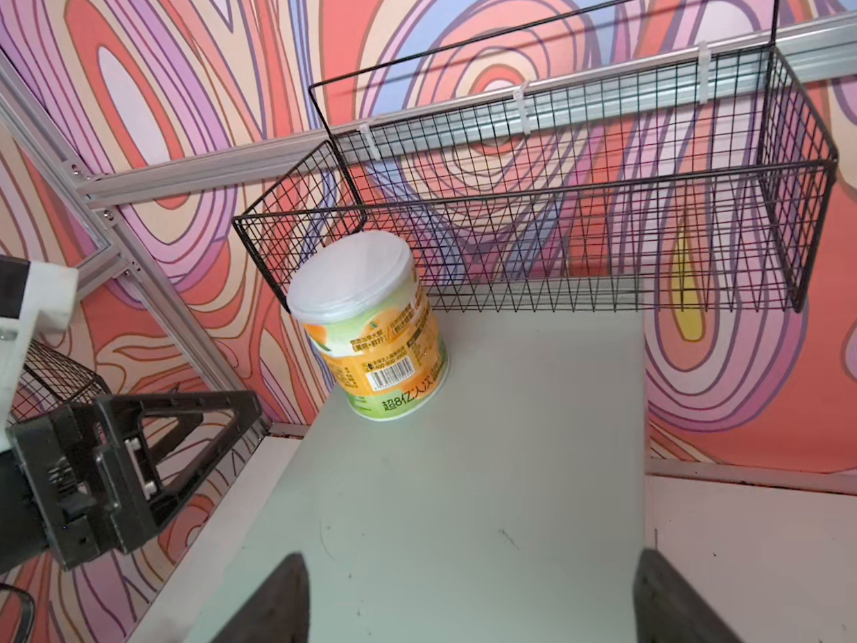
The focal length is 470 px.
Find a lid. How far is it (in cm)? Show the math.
Location: (358, 267)
Edge pixels: (288, 306), (409, 247)
Size in the image = √((409 − 288)² + (306 − 247)²) = 135 px
Physical size ≈ 7.4 cm
Distance from the camera = focal length × physical size ÷ size in the image = 470 × 7.4 ÷ 135 = 25.8 cm
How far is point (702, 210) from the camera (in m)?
0.433
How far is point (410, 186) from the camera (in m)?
0.516
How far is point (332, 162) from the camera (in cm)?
46.4
